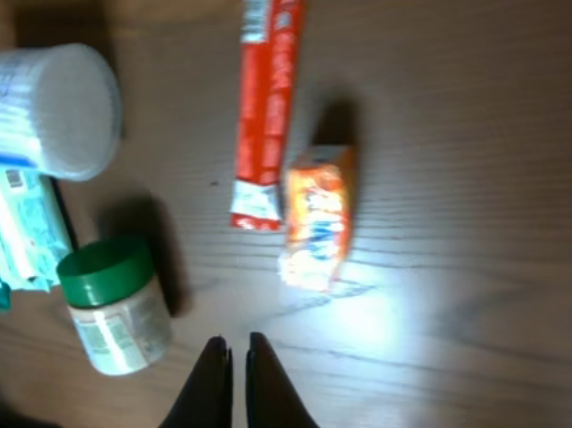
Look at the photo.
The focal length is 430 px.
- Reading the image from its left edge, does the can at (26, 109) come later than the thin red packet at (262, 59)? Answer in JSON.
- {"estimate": "no"}
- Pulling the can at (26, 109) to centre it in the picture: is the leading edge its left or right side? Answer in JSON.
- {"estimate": "right"}
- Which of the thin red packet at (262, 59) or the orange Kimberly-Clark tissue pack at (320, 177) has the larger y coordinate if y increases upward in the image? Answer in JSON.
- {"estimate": "the thin red packet"}
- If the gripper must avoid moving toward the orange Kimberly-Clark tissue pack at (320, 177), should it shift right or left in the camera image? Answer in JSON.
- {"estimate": "left"}
